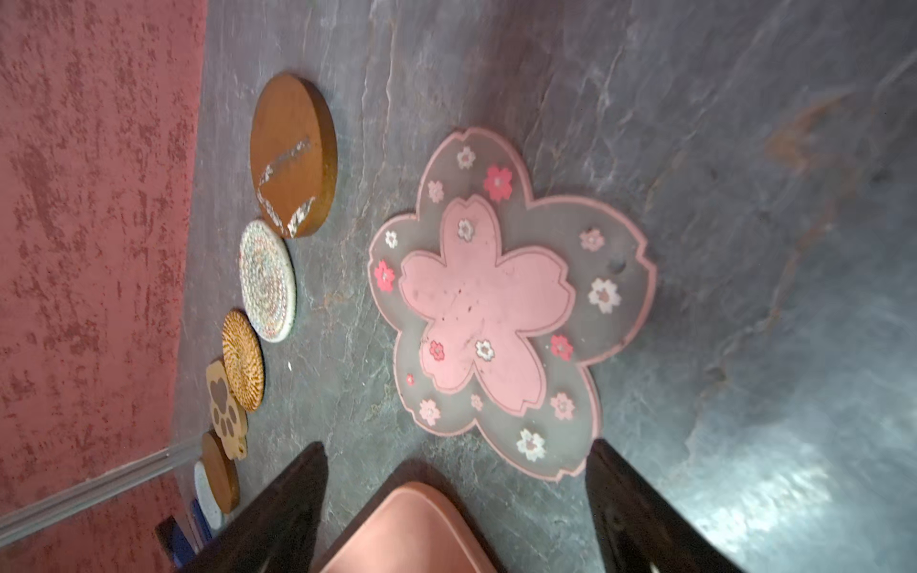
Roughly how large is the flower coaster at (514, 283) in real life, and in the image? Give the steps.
Actual size ≈ 13.4 cm
Edge pixels: (443, 435), (545, 197)
Size in the image = √((545 - 443)² + (435 - 197)²) = 259 px
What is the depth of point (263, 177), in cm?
26.4
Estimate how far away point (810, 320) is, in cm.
9.2
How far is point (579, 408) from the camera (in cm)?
13.7
